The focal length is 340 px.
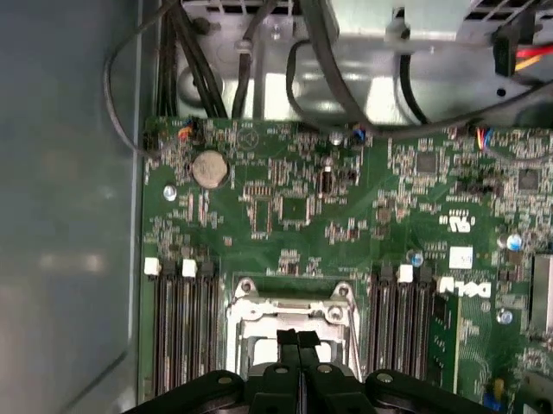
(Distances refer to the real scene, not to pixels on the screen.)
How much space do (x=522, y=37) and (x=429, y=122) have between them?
5.6 cm

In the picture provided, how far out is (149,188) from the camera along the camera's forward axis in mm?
199

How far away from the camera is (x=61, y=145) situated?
0.130 m

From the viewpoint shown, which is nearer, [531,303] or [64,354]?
[64,354]

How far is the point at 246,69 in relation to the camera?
0.210 meters

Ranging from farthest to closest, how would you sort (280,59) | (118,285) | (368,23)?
(280,59) > (118,285) > (368,23)

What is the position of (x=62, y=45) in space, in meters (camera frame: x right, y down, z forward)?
(-0.082, -0.064, 0.129)

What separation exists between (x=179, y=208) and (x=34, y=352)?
99 millimetres

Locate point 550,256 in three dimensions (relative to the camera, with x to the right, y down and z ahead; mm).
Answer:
(150, 25, 185)

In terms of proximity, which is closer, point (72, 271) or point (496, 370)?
point (72, 271)

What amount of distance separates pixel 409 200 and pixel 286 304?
0.092 m

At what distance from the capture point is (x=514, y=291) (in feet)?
0.636

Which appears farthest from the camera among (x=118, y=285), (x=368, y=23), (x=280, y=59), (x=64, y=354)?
(x=280, y=59)

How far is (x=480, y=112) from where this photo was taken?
0.594 feet

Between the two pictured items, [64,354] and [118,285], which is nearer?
[64,354]

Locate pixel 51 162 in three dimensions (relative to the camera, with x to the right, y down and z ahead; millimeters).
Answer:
(-83, -18, 125)

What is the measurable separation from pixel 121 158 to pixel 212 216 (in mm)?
58

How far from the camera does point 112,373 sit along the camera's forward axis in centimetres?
17.5

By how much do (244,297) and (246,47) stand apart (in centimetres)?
15.0

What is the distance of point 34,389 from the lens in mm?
120

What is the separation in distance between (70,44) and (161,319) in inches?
5.66

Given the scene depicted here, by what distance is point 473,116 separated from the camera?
18.1cm

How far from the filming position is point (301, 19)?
0.663ft
